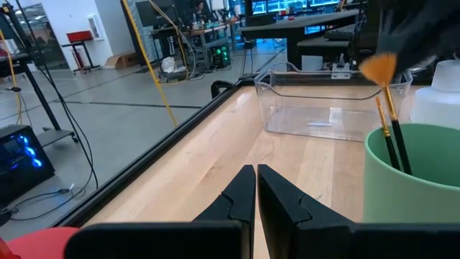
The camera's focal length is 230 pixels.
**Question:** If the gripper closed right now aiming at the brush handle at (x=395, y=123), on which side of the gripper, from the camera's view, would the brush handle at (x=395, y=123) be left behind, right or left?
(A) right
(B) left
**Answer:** (A) right

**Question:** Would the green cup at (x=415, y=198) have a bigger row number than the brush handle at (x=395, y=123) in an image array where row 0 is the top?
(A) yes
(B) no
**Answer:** (A) yes

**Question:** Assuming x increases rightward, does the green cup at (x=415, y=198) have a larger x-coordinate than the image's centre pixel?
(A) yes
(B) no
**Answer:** (A) yes

